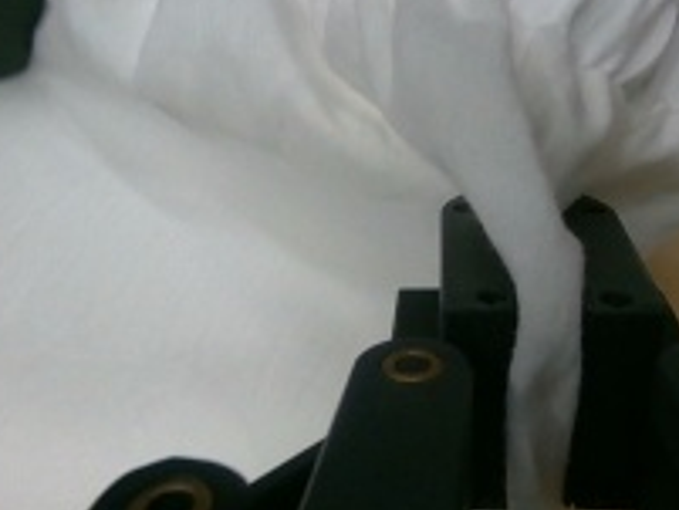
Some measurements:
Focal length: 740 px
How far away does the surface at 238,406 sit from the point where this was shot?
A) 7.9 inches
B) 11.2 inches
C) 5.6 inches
C) 5.6 inches
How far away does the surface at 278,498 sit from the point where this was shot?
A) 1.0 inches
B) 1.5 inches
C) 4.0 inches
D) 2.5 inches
D) 2.5 inches
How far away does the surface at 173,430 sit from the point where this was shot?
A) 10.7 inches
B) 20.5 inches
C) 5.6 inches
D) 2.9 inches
C) 5.6 inches
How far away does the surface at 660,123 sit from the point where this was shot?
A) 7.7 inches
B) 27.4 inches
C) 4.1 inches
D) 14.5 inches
C) 4.1 inches
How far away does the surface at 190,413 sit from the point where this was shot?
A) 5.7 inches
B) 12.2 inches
A) 5.7 inches
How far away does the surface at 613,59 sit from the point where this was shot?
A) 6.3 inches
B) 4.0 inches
B) 4.0 inches
